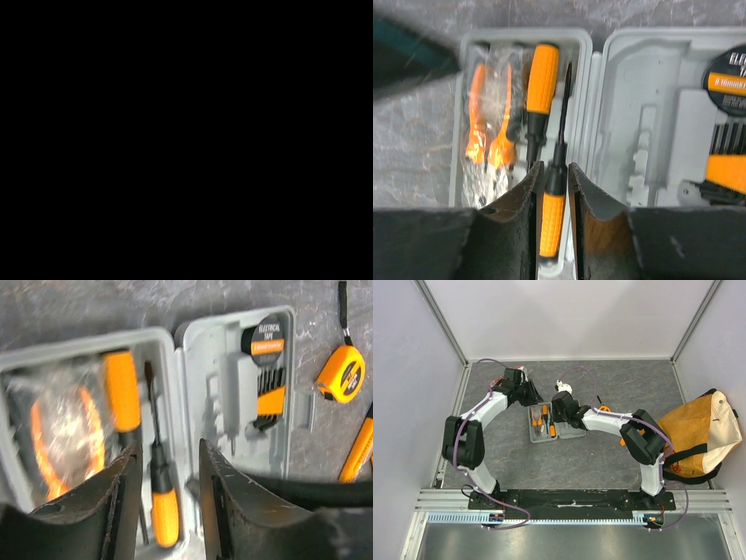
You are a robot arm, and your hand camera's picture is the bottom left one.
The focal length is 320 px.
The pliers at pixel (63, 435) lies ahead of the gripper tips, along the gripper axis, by 34 millimeters.
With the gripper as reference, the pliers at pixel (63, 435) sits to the left.
